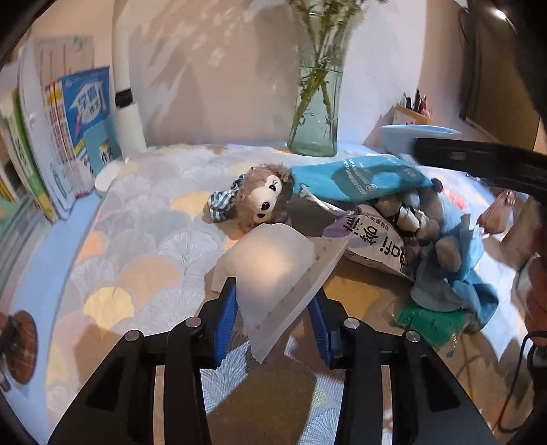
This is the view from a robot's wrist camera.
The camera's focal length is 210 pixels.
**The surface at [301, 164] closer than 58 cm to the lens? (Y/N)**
Y.

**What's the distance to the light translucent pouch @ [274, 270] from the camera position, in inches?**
That's 4.4 in.

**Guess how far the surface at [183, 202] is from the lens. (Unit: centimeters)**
Roughly 22.3 cm from the viewpoint.

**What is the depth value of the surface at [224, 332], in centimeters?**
Approximately 7.9 cm.

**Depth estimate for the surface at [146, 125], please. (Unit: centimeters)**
The depth is 32.4 cm.

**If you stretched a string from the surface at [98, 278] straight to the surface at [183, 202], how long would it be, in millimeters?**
Roughly 126 mm.

